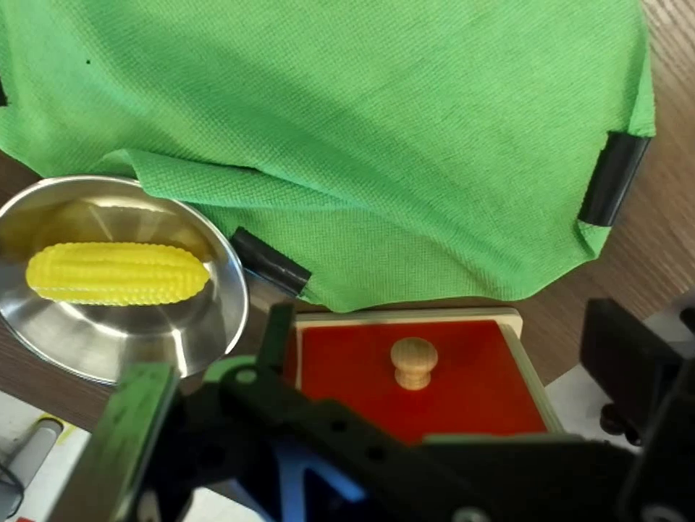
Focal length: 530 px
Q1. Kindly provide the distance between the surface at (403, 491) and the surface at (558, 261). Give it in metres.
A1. 0.255m or so.

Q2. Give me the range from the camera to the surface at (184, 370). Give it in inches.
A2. It's roughly 12.6in from the lens.

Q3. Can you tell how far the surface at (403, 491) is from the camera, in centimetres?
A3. That's 7.6cm.

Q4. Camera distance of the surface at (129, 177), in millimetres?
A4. Estimated at 265mm.

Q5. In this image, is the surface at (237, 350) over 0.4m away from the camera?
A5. no

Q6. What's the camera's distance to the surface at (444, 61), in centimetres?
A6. 25.1cm.

